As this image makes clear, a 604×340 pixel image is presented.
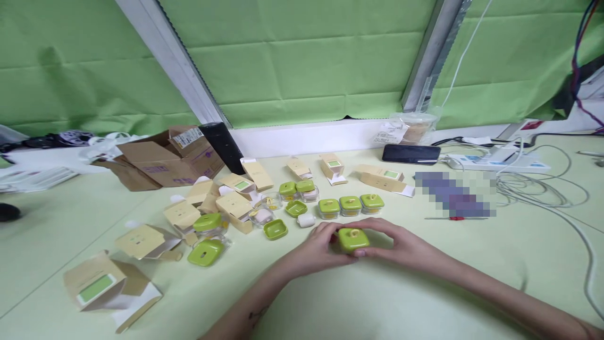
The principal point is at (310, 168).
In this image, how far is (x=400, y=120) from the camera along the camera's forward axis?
441 millimetres

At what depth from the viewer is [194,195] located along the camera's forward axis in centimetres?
38.1

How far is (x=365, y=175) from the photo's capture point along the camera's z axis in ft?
1.381

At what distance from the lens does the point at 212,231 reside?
0.303 m

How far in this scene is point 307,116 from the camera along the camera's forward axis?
0.619 meters

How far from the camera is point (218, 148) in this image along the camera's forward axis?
0.439 meters

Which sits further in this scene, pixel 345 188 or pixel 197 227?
pixel 345 188

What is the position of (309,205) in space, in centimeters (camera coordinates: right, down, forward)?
(-0.2, 12.3, 37.5)

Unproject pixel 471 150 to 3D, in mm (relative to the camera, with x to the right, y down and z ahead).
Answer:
(617, -89, 577)

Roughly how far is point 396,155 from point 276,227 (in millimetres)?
462

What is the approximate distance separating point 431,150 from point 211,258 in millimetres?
659

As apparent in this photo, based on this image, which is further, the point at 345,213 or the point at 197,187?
the point at 197,187

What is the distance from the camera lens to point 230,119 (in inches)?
23.62

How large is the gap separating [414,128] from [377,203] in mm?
335

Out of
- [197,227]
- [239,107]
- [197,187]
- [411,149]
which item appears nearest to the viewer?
[197,227]

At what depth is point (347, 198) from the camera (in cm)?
33.6

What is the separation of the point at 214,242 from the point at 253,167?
25.6 cm

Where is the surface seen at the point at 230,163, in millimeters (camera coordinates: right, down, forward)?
(-251, -21, 474)

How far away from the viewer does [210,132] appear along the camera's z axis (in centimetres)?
41.0

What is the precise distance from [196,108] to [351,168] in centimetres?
59.4

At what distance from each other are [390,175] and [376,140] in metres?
0.186

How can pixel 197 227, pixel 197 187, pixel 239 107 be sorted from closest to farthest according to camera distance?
pixel 197 227 → pixel 197 187 → pixel 239 107

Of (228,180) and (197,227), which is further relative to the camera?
(228,180)
